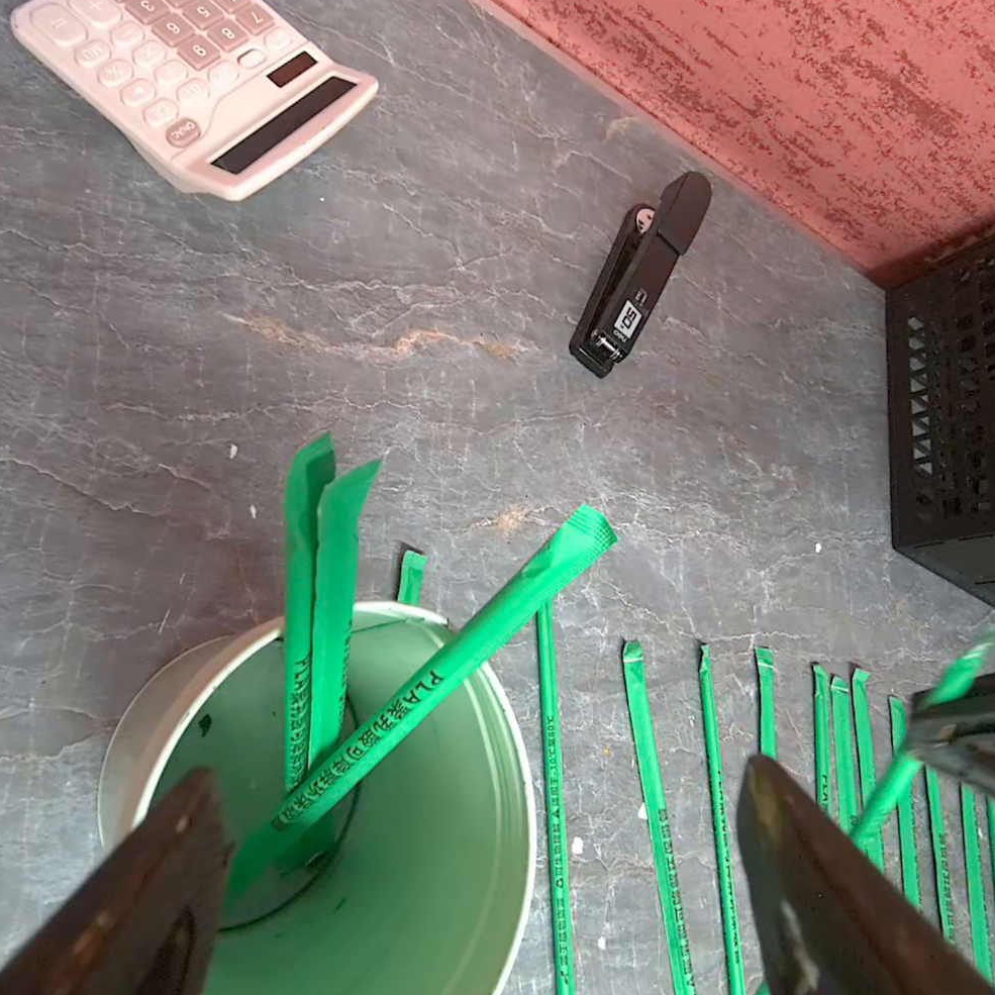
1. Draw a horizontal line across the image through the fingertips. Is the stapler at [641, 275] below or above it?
Above
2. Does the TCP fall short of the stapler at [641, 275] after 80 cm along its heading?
No
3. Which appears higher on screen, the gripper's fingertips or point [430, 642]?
Point [430, 642]
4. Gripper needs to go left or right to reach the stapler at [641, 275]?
Right
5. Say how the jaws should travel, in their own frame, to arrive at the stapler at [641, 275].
10.6 cm to the right, then 4.0 cm down, then 37.2 cm forward
